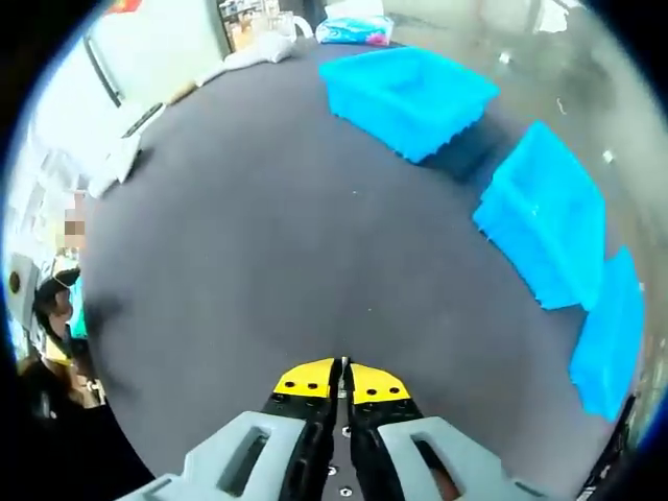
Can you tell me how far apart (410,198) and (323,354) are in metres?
0.121

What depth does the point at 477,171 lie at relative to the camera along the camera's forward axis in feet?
0.538

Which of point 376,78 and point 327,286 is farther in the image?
point 376,78

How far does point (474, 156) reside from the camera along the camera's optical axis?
0.559 feet

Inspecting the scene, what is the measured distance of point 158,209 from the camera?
6.15 inches

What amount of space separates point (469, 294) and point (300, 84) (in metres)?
0.291

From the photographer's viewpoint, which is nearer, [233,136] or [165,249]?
[165,249]

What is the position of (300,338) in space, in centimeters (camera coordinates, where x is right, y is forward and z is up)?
(-2.6, 12.4, -4.8)

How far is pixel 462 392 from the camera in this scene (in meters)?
0.109

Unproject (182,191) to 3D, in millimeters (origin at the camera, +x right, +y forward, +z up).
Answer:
(-153, 160, 62)

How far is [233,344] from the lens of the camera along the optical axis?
0.121 meters

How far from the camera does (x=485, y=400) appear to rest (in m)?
0.106

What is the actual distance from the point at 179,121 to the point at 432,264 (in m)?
0.362

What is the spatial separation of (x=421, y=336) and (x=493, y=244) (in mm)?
90

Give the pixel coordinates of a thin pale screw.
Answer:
(343, 361)

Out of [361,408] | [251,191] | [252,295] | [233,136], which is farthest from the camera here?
[233,136]

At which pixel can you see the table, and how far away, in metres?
[240, 261], 0.139 metres

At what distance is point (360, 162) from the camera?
16.4 centimetres

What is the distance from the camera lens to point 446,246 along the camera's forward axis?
5.55 inches
